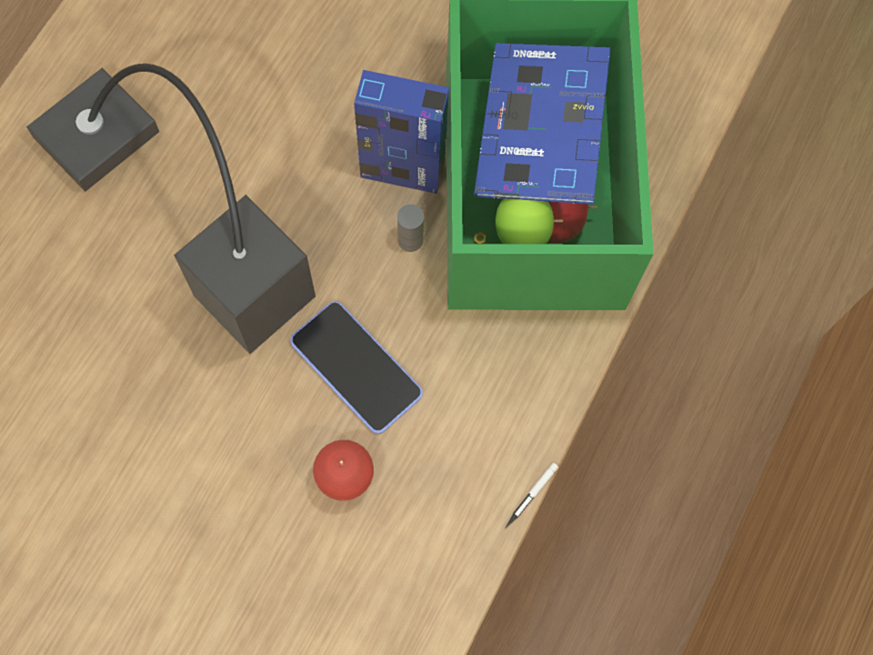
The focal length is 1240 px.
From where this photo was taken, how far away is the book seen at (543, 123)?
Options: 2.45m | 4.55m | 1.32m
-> 1.32m
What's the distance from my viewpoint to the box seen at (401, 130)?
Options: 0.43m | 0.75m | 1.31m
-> 1.31m
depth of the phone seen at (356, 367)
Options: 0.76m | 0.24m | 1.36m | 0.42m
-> 1.36m
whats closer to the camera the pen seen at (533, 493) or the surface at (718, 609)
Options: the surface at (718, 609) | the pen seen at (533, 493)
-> the pen seen at (533, 493)
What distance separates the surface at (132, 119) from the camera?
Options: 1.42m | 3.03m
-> 1.42m
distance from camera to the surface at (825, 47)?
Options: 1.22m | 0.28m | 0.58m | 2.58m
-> 2.58m
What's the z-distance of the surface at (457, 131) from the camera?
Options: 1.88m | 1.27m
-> 1.27m
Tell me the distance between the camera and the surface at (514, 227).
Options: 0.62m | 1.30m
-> 1.30m
